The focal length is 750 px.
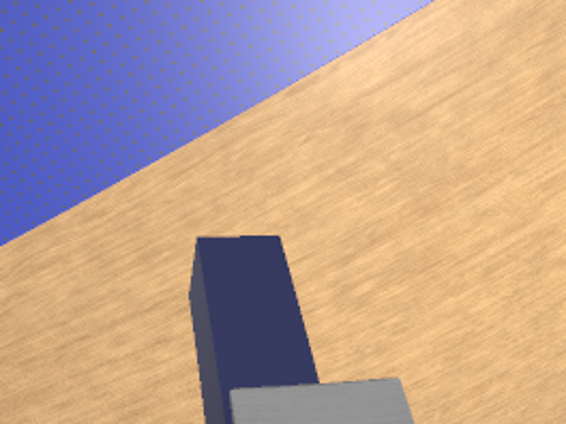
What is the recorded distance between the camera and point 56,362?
64.80 inches

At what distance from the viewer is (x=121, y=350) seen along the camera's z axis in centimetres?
165.4

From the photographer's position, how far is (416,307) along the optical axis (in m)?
1.77

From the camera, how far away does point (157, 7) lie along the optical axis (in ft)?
1.40

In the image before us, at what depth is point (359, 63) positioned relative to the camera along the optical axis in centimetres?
127.3
